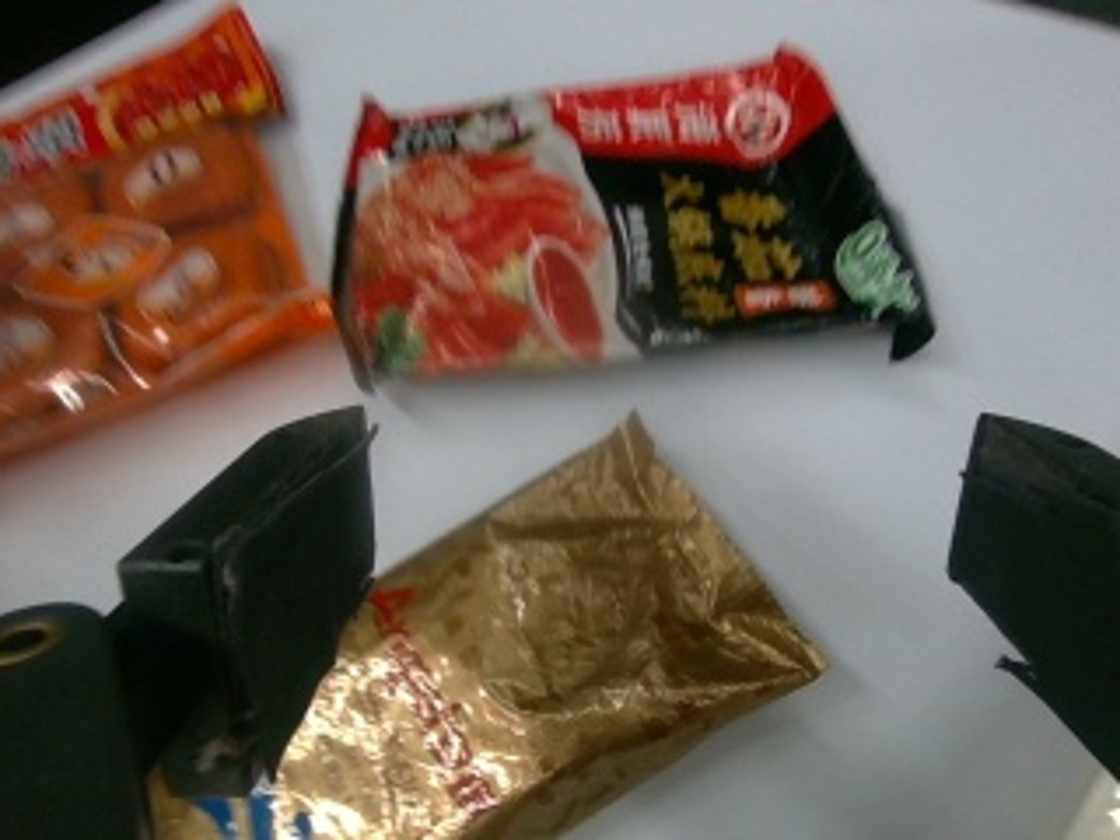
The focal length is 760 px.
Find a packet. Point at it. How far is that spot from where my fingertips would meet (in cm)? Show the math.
Where the fingertips would meet: at (646, 463), depth ≈ 11.2 cm
Packet: at (589, 225), depth ≈ 27.7 cm
Forward = object depth - fingertip depth = 27.7 - 11.2 = 16.5 cm
Right of the fingertips ≈ -0.8 cm
Down from the fingertips ≈ -7.7 cm
Distance = √(forward² + right² + down²) = √(16.5² + (-0.8)² + (-7.7)²) = 18.2 cm
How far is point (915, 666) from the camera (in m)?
0.206
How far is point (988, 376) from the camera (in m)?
0.254
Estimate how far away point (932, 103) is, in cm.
33.5
